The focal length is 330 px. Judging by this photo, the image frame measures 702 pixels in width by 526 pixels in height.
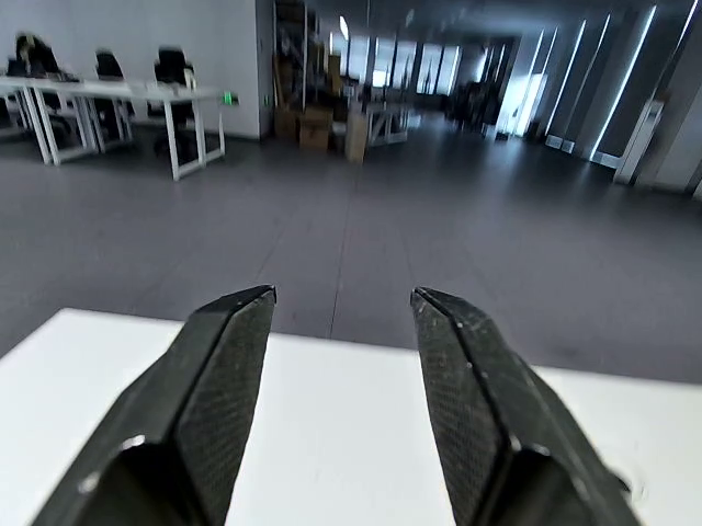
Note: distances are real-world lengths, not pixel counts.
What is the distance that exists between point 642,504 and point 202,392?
43.6cm

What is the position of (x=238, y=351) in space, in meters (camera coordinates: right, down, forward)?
(-0.025, 0.016, 0.073)

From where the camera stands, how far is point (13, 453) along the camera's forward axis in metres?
0.297

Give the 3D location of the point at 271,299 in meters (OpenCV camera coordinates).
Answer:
(-0.024, 0.006, 0.098)

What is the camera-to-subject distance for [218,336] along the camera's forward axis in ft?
0.220

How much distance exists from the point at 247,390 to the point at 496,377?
0.055m

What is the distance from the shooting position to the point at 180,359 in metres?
0.062

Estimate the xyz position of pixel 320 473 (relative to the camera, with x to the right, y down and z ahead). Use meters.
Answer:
(-0.029, 0.179, 0.307)

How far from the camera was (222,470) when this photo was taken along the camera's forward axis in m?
0.064

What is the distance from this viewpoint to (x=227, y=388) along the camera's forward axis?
6.7 cm

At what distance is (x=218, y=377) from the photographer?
64 millimetres

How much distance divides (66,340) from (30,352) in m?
0.037

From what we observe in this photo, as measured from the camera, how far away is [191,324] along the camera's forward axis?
0.070 meters

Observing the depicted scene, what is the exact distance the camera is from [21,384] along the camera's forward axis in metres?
0.360

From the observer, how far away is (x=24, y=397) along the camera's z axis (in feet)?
1.136
